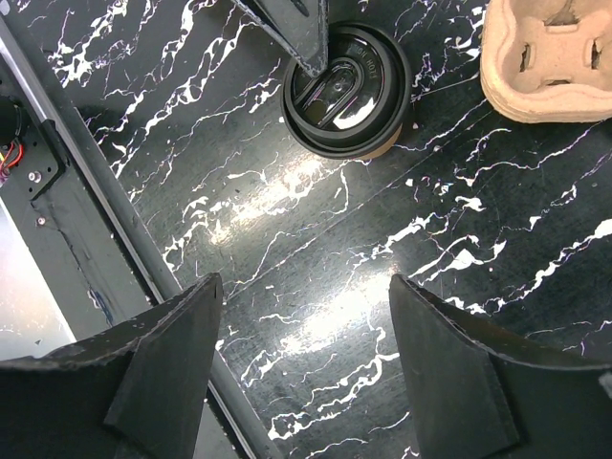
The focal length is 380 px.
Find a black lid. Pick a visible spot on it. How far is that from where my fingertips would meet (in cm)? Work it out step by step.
Where the fingertips would meet: at (305, 282), depth ≈ 14.9 cm
Black lid: at (345, 112), depth ≈ 23.7 cm
Ahead = object depth − fingertip depth = 23.7 − 14.9 = 8.8 cm
Right of the fingertips ≈ 2.4 cm
Down from the fingertips ≈ -9.6 cm
Straight-line distance = √(ahead² + right² + down²) = √(8.8² + 2.4² + (-9.6)²) = 13.2 cm
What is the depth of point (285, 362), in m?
0.370
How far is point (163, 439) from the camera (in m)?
0.087
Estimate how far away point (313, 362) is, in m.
0.361
